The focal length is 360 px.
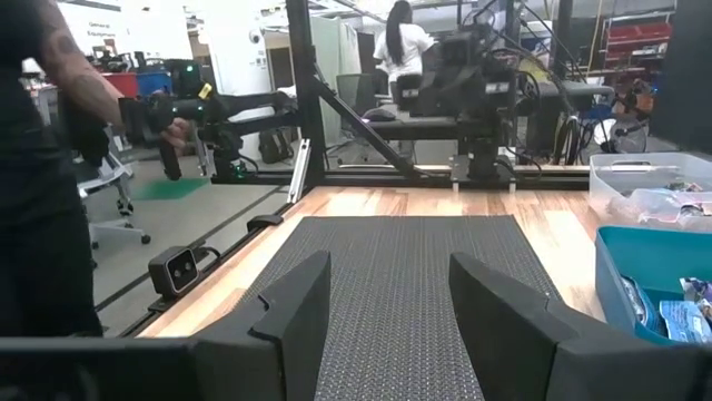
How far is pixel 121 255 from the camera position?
244.0 centimetres

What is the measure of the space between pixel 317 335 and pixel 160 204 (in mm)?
3786

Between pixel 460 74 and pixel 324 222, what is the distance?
325mm

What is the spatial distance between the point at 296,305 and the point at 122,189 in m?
3.543

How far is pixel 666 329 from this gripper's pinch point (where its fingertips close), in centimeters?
33.1

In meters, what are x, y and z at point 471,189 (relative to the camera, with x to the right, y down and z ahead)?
(0.229, -0.026, 0.729)

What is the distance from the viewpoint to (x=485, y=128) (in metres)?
0.686

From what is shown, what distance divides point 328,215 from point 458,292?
22.36 inches

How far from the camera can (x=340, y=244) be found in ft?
1.784

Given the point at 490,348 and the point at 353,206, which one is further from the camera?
the point at 353,206

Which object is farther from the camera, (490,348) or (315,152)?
(315,152)

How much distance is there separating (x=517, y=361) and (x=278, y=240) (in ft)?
1.729

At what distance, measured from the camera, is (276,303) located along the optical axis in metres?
0.071

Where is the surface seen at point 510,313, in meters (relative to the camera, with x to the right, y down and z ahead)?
(0.030, 0.022, 0.071)

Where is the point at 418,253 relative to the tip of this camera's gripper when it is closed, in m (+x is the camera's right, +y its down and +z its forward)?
(0.074, 0.052, 0.392)

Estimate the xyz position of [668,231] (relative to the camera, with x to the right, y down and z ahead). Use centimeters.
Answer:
(32.0, 2.9, 36.9)

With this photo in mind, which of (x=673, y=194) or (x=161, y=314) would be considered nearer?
(x=161, y=314)

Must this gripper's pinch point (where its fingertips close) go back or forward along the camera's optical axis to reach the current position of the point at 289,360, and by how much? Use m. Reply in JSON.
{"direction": "back", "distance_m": 0.045}

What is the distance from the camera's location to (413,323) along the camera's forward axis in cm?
36.6

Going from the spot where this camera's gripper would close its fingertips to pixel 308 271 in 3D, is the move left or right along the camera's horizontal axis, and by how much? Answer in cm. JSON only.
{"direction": "left", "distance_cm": 2.3}

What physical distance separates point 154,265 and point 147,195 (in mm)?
3789

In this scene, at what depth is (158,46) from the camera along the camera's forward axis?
3.922 metres

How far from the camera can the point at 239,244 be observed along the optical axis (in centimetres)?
56.9

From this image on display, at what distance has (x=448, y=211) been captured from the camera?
637 mm

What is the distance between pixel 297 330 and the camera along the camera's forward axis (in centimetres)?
6.8

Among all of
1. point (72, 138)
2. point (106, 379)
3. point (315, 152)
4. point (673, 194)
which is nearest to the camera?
point (106, 379)

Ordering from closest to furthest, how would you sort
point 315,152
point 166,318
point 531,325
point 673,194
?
point 531,325 < point 166,318 < point 673,194 < point 315,152
